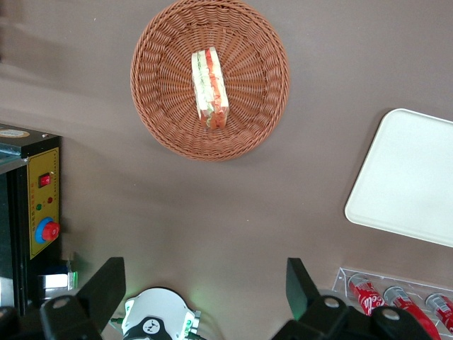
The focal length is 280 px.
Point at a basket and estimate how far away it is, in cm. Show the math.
Pixel: (163, 106)
Edge pixels: (130, 80), (289, 80)
Apparent span = 289 − 130 = 159 px
True span ≈ 29.3 cm
Distance from the camera = focal length × true span ÷ apparent span = 280 × 29.3 ÷ 159 = 51.6 cm
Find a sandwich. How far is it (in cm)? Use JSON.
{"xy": [210, 88], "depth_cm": 45.6}
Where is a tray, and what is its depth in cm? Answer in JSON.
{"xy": [410, 178], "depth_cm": 59.7}
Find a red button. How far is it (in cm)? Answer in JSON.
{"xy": [44, 180], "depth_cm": 57.6}
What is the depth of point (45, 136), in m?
0.573
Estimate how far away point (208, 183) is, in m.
0.626
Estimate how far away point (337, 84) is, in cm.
54.5
